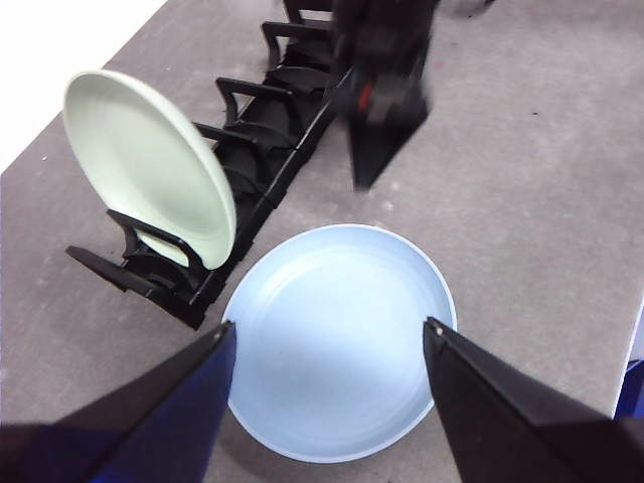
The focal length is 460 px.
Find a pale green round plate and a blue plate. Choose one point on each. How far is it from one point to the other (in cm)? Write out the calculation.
Pale green round plate: pixel (148, 163), depth ≈ 43.4 cm
Blue plate: pixel (329, 312), depth ≈ 40.3 cm
Difference in the image plane ≈ 21.9 cm
Depth difference = 43.4 − 40.3 = 3.1 cm
Total distance = √(difference in the image plane² + depth difference²) = √(21.9² + 3.1²) = 22.1 cm
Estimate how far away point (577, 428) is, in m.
0.065
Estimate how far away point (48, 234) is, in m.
0.561
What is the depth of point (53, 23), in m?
0.654
